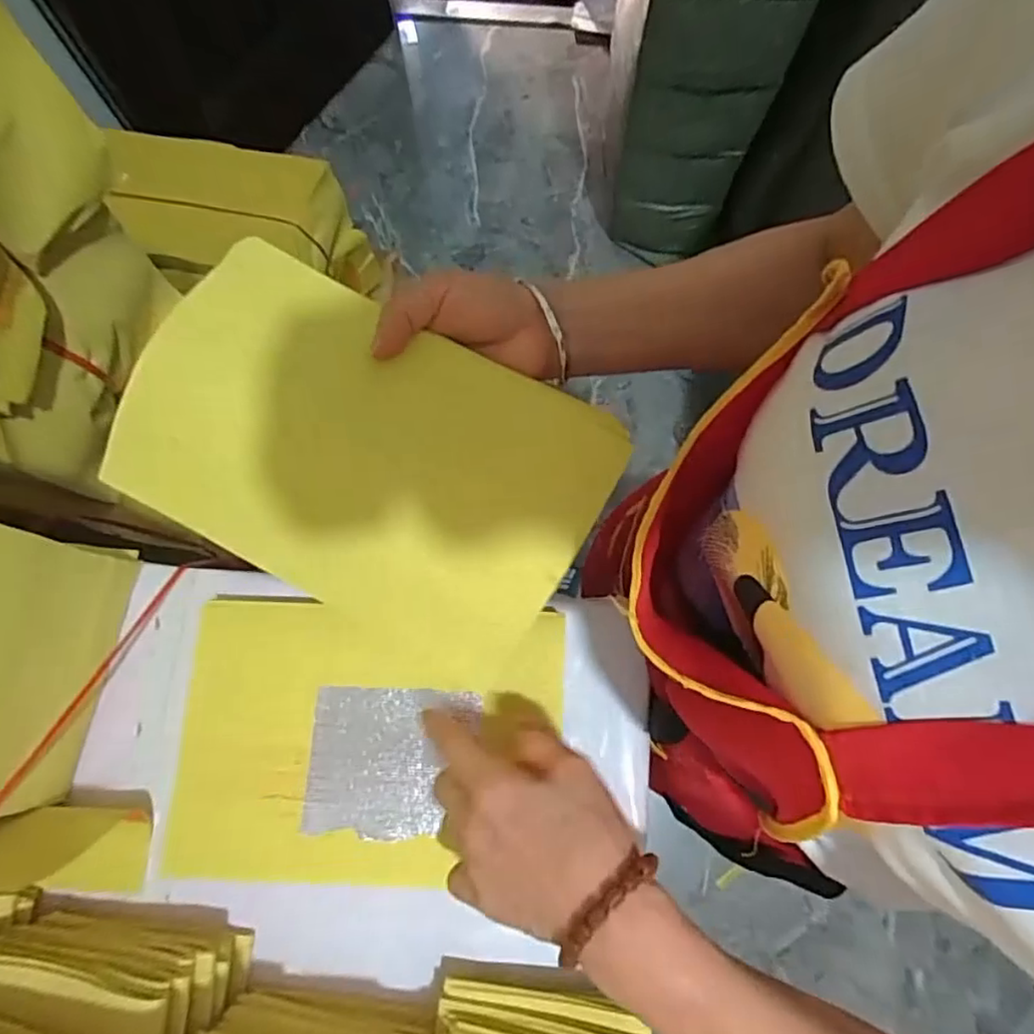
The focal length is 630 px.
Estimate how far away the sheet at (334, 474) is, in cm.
32.6
